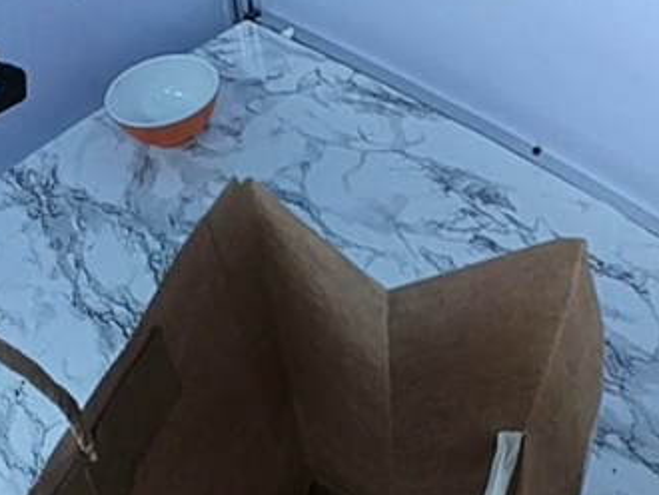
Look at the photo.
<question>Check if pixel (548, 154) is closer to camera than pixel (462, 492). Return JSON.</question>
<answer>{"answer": false}</answer>
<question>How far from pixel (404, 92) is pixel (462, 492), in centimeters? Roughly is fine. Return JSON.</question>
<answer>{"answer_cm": 50}</answer>
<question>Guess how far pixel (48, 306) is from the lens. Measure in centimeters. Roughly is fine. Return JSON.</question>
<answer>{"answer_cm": 57}</answer>
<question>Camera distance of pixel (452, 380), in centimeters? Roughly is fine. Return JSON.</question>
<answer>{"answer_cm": 23}</answer>
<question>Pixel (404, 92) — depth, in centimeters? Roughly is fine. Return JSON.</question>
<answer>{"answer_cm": 73}</answer>
